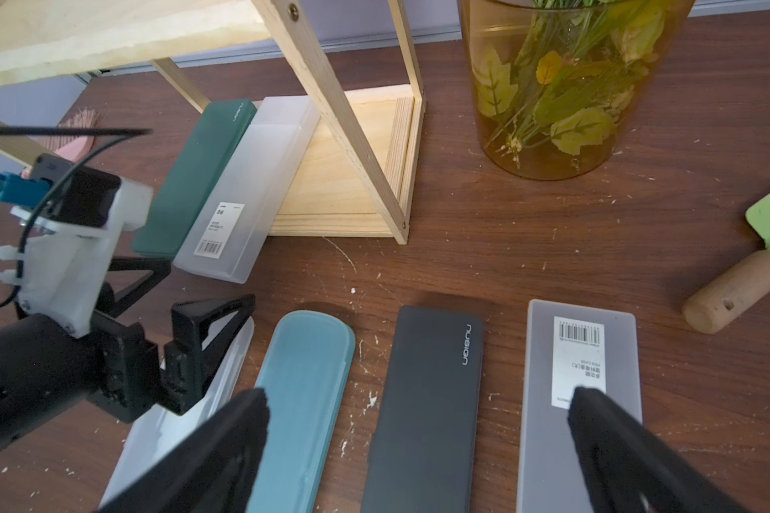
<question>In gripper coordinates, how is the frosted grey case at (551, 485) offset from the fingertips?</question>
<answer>9.1 cm right, 13.8 cm down, 5.1 cm forward</answer>
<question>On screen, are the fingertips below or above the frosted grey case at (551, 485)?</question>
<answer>above</answer>
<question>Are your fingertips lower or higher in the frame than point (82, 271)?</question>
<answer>lower</answer>
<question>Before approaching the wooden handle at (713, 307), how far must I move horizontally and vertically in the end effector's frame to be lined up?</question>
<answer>20.1 cm right, 5.3 cm down</answer>
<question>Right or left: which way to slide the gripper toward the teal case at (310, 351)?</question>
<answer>left</answer>
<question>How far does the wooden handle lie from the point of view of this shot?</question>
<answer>21.2 cm</answer>
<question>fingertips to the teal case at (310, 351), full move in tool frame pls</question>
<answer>8.1 cm left, 13.5 cm down, 14.5 cm forward</answer>
